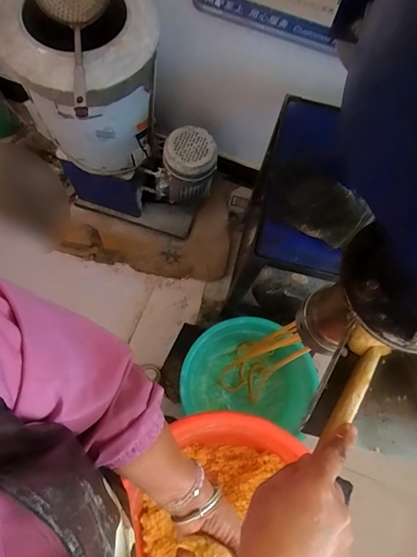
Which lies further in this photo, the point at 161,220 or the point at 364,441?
the point at 161,220

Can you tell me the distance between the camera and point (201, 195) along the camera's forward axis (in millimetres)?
1280

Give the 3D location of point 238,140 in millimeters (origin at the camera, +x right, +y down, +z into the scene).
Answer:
(108, -498, 1335)

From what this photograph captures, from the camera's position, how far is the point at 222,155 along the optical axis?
1365 millimetres

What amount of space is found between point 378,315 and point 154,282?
1101 mm

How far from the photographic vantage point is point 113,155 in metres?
1.034

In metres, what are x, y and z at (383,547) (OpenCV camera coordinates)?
(0.562, 0.862, 1.189)

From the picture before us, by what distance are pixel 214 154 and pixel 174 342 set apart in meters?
0.652

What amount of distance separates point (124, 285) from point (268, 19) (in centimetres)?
93.4

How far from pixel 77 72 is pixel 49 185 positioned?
78.4cm

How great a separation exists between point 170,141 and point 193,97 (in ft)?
0.761

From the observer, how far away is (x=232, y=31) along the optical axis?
103.4 cm

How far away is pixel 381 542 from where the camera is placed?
1.193m

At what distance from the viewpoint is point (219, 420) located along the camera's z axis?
0.729 m

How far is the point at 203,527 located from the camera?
1.495 feet

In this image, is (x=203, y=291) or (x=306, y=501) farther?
(x=203, y=291)

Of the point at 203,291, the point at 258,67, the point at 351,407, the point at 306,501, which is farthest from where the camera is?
the point at 203,291

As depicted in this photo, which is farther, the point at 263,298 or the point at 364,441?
the point at 263,298

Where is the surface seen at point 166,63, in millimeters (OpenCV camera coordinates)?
(-127, -645, 1115)

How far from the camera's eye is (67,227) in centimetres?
141.0

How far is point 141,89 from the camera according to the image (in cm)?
84.7

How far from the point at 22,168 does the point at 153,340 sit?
0.840m

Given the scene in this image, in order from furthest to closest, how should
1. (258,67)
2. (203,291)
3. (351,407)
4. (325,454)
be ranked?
(203,291) → (258,67) → (351,407) → (325,454)
